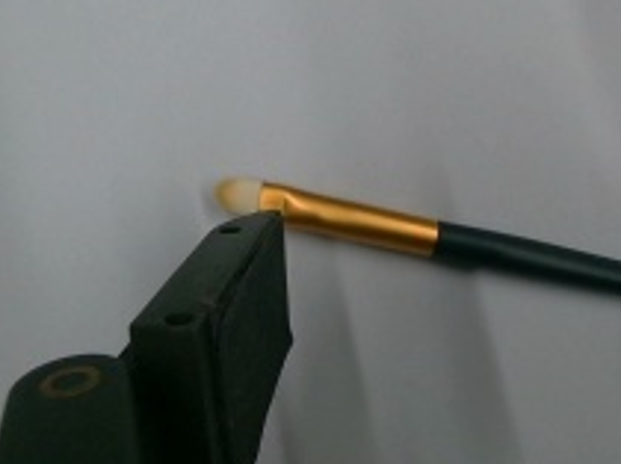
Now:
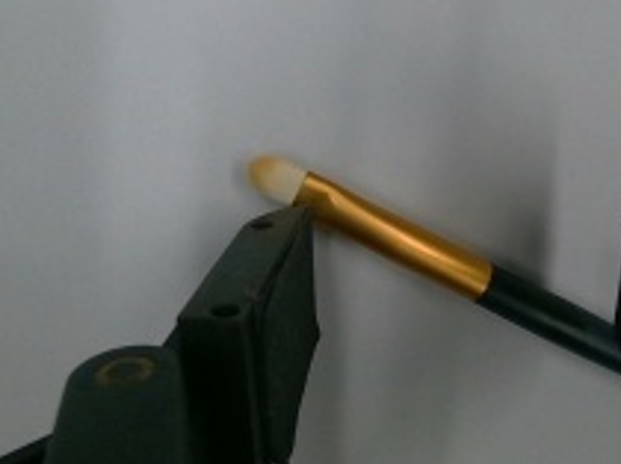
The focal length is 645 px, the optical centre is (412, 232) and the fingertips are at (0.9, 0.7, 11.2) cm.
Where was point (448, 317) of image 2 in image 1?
[435, 294]
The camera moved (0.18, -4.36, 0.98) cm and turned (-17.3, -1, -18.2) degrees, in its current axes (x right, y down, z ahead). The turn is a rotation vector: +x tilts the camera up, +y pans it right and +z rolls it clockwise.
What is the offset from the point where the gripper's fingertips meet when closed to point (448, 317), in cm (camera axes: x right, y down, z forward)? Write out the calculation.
In image 1: (435, 294)
Lens distortion: small
With the camera's turn undone = (435, 294) rotated by (17.3, 1, 18.2) degrees = (457, 107)
Disparity in y = 107 - 317 = -210 px
Pixels from centre = 107 - 232 = -125 px
Depth = (focal length * move down - pixels from centre * move ahead) / disparity = (645 * (-4.36) - (-125) * 0.98) / (-210) = (-2812.2 - (-122.5)) / (-210) = -2689.7 / (-210) = 12.8 cm
Right of the camera = (x - centre x) * depth / focal length = (448 - 412) * 12.8 / 645 = 0.7 cm
Down from the camera = (y - centre y) * depth / focal length = (317 - 232) * 12.8 / 645 = 1.7 cm
Offset = (right, down, depth) - fingertips = (0.7, 1.7, 12.8) - (0.9, 0.7, 11.2) = (-0.2, 1.0, 1.6) cm
Between the fingers? maybe
